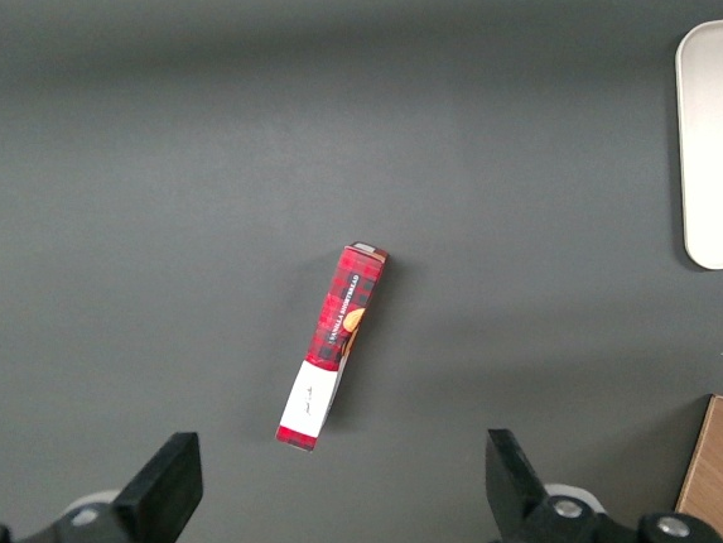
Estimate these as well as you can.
Question: Tell me if the point at (625, 139) is nearer to the camera than 0.31 meters. Yes or no?
Answer: no

Question: Where along the depth axis is the point at (674, 378), counting from the camera? Tell me briefly.
Answer: 0.549 meters.

Question: Say which is more distant from the camera: the point at (705, 46) or the point at (170, 542). Tell me briefly.
Answer: It's the point at (705, 46).

Question: what depth is the point at (690, 525) at
Tell me briefly.
Answer: 0.089 meters or so.

Question: Find the distance between the point at (625, 139) and the point at (674, 378). Tell me briefly.
Answer: Best guess: 0.278 meters.

Question: Estimate the distance that separates the point at (705, 46) and the point at (690, 525). Tell me briefly.
Answer: Roughly 0.594 meters.

Question: The point at (61, 260) is how far from the camera? Tell me briefly.
Answer: The depth is 0.579 meters.

Question: distance from the point at (61, 260) to the point at (170, 542)? Tell me briefly.
Answer: That's roughly 0.555 meters.

